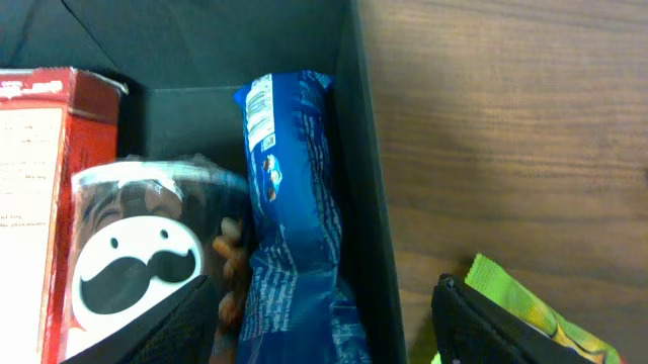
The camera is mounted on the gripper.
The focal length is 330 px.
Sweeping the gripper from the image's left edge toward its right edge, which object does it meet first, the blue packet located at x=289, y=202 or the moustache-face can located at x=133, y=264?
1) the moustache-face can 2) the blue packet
1) the moustache-face can
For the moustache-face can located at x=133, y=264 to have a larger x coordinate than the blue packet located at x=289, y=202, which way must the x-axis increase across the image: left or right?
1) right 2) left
2) left
